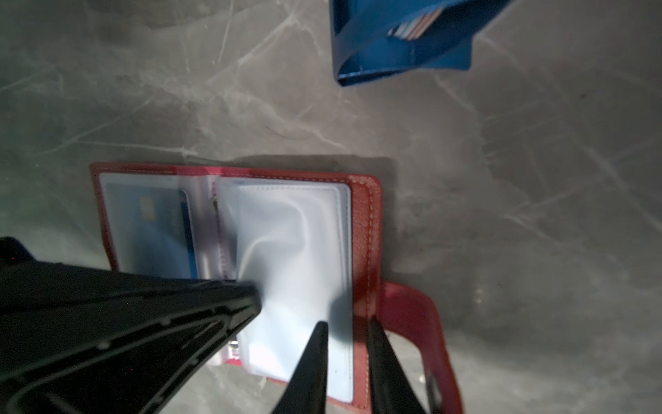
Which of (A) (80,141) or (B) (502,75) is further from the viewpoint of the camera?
(A) (80,141)

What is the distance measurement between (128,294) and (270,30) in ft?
0.342

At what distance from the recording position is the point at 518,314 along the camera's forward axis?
8.8 cm

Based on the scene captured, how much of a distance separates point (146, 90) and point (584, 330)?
0.208 metres

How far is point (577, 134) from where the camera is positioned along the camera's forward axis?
7.2 cm

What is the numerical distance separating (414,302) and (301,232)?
54 millimetres

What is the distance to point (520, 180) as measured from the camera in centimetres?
7.9

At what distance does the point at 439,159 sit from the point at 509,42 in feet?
0.124

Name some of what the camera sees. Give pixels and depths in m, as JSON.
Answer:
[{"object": "bluish credit card", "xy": [158, 233], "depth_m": 0.122}, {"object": "red card holder", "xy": [361, 233], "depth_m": 0.094}]

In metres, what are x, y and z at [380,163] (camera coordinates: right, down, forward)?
(0.016, -0.014, 0.090)

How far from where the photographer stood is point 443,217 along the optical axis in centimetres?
8.8

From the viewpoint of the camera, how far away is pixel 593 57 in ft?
0.221

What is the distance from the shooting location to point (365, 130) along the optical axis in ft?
0.293

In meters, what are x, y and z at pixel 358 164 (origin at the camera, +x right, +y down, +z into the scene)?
(0.008, -0.014, 0.093)

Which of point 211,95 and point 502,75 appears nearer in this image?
point 502,75

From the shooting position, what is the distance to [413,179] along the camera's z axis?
0.088 m

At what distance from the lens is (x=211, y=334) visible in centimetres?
9.8
